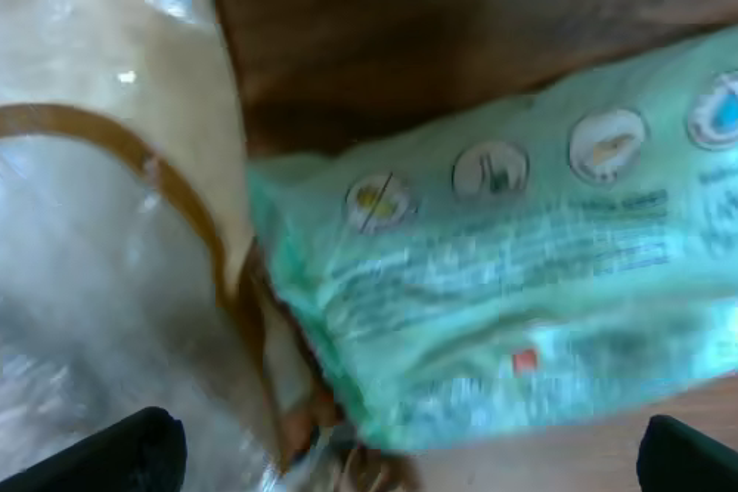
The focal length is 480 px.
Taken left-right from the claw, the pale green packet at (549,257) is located 0.030 meters right.
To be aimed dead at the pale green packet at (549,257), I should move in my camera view up.
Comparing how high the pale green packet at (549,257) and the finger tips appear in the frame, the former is higher.
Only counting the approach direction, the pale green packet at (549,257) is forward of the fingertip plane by 0.017 meters.
